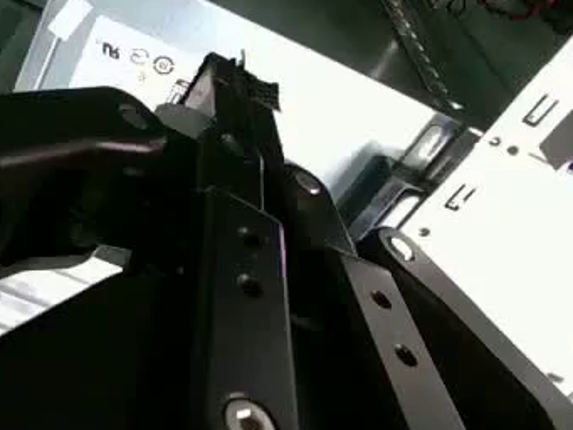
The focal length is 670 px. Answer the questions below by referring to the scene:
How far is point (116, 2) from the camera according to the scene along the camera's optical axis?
19.1cm

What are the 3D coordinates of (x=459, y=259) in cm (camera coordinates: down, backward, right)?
(2.9, -48.8, 11.8)

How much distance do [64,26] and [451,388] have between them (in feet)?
0.497

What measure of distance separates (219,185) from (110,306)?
0.031 metres

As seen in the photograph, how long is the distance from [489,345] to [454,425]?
3.0cm

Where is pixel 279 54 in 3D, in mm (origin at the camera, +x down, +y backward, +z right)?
(-50, -207, -2)

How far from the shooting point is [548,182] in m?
0.452

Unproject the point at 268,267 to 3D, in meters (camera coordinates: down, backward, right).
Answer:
(0.007, -0.089, -0.003)

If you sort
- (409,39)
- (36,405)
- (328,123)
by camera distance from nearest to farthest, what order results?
(36,405) → (328,123) → (409,39)

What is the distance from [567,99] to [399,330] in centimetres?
14.2

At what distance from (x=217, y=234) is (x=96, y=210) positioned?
27mm

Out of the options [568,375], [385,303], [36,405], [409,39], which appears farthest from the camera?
[568,375]

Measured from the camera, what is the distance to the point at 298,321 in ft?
0.318

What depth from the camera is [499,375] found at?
104mm

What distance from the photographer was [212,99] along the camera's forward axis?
5.49 inches

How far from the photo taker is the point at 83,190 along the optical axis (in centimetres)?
10.2

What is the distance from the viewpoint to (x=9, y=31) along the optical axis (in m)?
0.306

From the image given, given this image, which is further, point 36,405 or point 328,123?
point 328,123

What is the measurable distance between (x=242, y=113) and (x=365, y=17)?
146mm

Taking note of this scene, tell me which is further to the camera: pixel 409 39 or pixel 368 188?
pixel 409 39

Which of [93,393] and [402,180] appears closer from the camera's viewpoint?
[93,393]

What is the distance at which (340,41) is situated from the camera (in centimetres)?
22.9

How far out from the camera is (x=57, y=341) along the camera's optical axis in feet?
0.237
